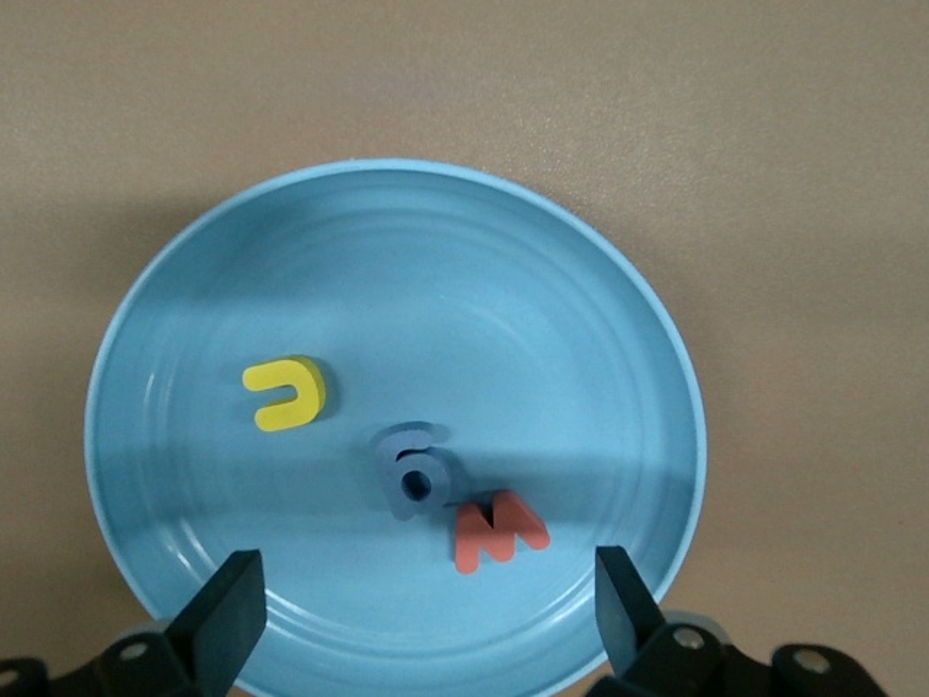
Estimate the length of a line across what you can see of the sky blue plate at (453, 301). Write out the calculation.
Actual size ≈ 19.1 cm
Edges: (86, 428), (704, 428)
Size in pixels = 704 - 86 = 618 px
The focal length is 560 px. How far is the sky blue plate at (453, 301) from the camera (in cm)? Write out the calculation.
Distance = focal length × actual size / size in pixels = 560 × 19.1 / 618 = 17.3 cm
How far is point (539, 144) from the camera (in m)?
0.178
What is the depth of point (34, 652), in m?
0.226
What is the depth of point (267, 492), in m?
0.204
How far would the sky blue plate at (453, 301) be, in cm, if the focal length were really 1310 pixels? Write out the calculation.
Distance = focal length × actual size / size in pixels = 1310 × 19.1 / 618 = 40.5 cm
